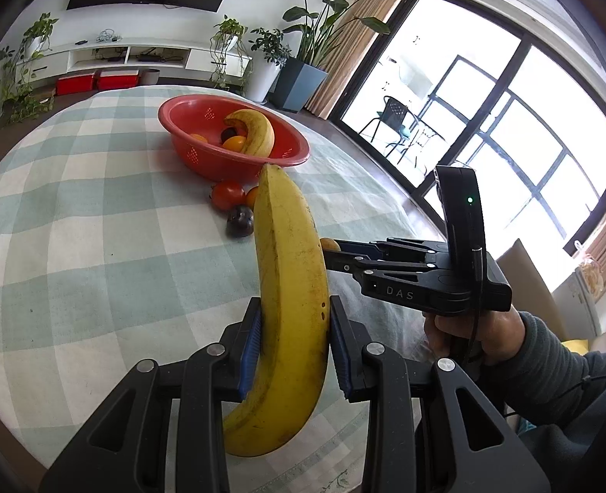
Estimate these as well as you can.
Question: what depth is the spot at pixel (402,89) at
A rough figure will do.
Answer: about 2.5 metres

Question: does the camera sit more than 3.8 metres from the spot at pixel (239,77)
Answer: no

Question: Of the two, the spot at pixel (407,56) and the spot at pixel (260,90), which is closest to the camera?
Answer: the spot at pixel (260,90)

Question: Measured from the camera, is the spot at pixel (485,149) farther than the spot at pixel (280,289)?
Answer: yes

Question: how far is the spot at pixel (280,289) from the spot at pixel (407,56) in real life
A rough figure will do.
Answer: about 3.6 metres

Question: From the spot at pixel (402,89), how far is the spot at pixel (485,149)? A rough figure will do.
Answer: about 1.4 metres

